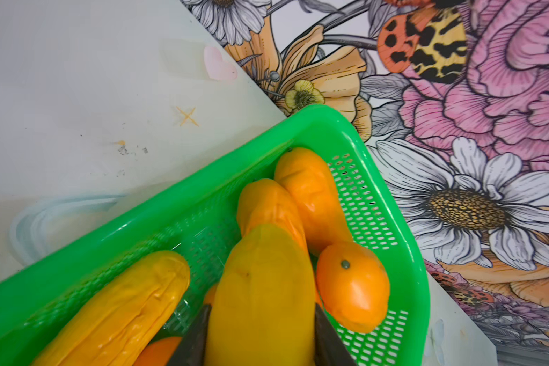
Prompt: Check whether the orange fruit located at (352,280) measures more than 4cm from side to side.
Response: Yes.

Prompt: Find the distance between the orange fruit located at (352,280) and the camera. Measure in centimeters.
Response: 19.8

